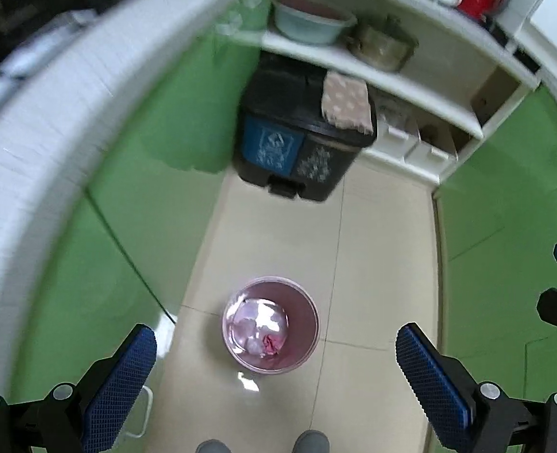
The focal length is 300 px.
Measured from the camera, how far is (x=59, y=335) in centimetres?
17.2

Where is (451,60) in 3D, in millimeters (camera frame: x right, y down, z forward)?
(738, -726, 972)

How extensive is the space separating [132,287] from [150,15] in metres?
0.33

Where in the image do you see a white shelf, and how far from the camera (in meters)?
[394, 80], 0.938 meters

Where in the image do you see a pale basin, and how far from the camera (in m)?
(312, 19), 0.782 m

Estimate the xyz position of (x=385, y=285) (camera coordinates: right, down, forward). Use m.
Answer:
(0.392, 0.211, 1.019)

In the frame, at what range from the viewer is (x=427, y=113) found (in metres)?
1.17

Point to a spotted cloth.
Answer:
(346, 101)

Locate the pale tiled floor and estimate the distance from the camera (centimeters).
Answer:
(370,258), 105.8 centimeters

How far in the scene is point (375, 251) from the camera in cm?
107.7

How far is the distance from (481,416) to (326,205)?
109.3 centimetres

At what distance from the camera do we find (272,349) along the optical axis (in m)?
0.74

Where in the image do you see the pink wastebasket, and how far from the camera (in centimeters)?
(307, 306), 63.7 centimeters

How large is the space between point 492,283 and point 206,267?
0.93m

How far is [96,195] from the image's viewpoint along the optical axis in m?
0.21

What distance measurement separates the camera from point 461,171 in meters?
1.09

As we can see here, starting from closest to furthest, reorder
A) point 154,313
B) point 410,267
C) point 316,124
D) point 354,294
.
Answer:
point 154,313, point 316,124, point 354,294, point 410,267

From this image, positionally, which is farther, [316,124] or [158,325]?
[316,124]

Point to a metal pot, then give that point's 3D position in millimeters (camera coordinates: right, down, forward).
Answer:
[382,46], at (360, -636, 857)

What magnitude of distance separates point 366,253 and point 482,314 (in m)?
0.48

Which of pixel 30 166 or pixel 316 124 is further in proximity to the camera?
pixel 316 124

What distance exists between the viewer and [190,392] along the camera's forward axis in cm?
72.6

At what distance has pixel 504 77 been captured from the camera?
2.803 ft
